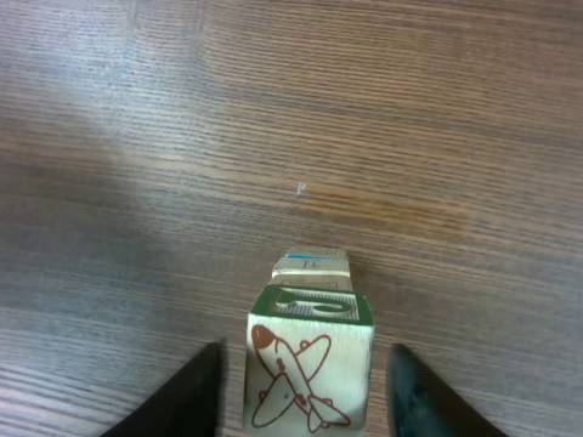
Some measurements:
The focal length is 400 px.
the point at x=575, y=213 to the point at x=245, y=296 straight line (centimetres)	17.8
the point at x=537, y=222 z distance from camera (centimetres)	19.7
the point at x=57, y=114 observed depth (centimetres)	22.1
